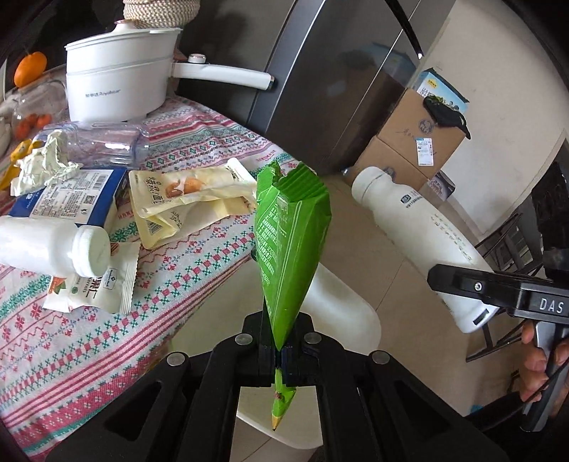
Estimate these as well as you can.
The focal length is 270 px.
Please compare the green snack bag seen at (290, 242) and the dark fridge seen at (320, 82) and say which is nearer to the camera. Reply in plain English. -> The closer one is the green snack bag.
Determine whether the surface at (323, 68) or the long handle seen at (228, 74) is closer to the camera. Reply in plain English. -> The long handle seen at (228, 74).
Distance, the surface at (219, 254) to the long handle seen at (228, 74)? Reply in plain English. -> It's about 0.361 m.
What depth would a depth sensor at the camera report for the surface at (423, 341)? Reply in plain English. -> About 0.644 m.
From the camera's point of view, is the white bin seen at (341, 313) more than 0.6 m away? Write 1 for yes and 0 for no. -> 0
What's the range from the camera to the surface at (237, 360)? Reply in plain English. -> It's about 0.064 m away.
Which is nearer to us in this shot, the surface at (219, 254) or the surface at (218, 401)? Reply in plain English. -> I'd say the surface at (218, 401).
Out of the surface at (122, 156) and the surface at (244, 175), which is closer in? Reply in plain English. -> The nearer one is the surface at (122, 156).
